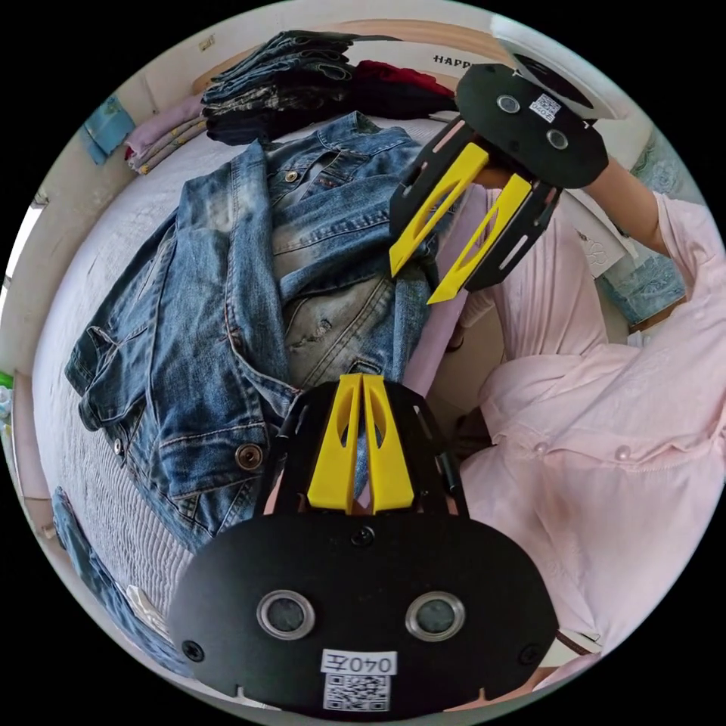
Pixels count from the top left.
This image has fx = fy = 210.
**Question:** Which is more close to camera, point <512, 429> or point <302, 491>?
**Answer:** It looks like point <302, 491> is nearer.

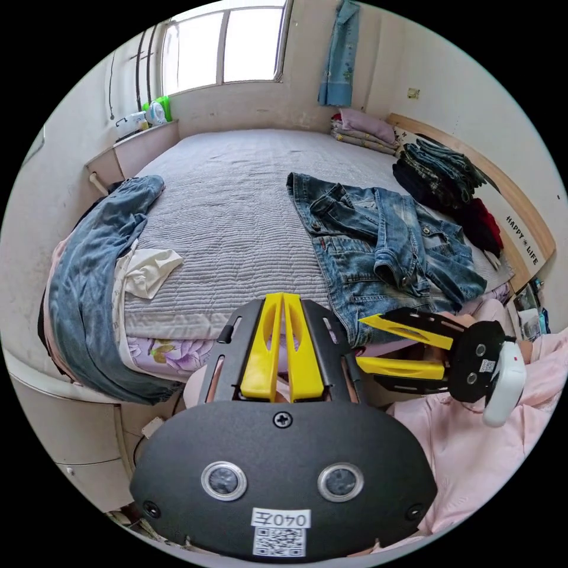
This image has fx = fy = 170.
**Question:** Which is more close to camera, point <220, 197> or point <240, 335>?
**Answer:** It looks like point <240, 335> is nearer.

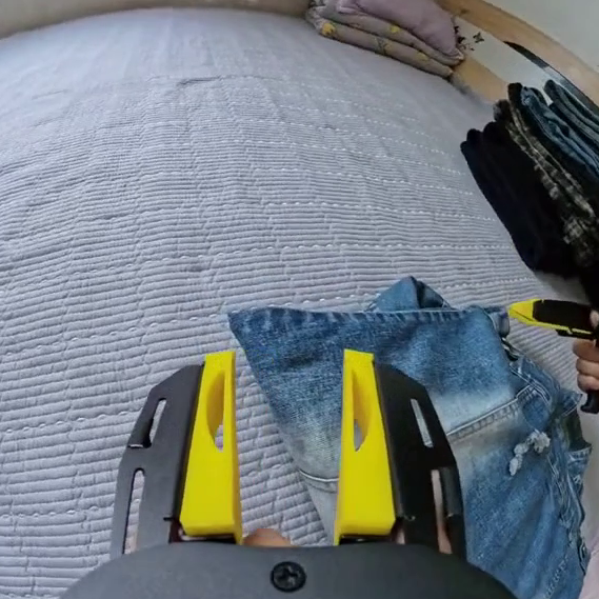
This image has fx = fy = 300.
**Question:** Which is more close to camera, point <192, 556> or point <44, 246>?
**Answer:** It looks like point <192, 556> is nearer.

